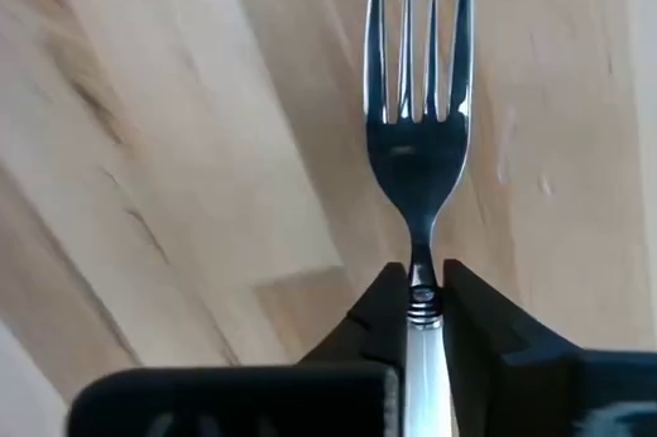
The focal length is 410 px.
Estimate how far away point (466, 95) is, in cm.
9.9
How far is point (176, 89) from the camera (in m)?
0.111
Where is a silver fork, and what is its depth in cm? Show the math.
Location: (416, 148)
Endpoints: (369, 154), (465, 154)
Apparent size = 465 − 369 = 96 px
True size ≈ 2.4 cm
Distance = focal length × true size / apparent size = 410 × 2.4 / 96 = 10.2 cm
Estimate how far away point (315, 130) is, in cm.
11.2
